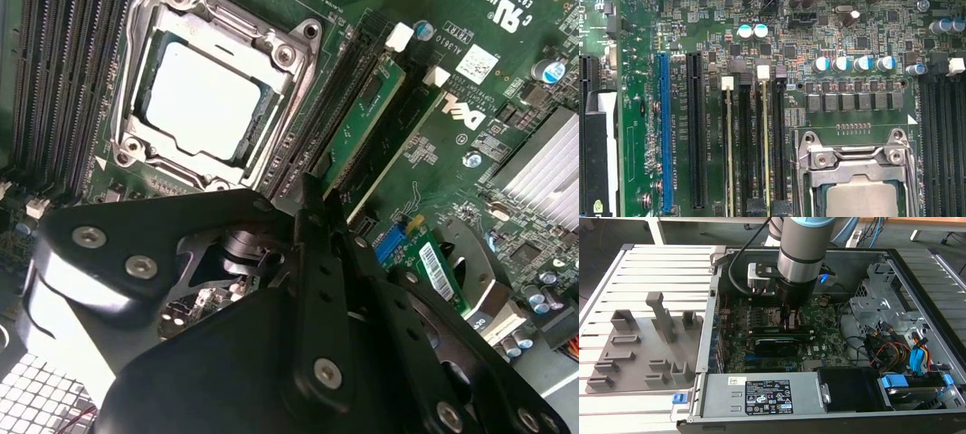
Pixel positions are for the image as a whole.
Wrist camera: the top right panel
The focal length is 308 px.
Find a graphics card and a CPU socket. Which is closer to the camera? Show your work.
Graphics card: pixel (601, 177), depth ≈ 11.2 cm
CPU socket: pixel (860, 196), depth ≈ 18.1 cm
Compare the depths: 11.2 < 18.1
Answer: graphics card
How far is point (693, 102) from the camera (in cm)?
17.9
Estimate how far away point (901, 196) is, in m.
0.186
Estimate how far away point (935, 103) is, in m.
0.192
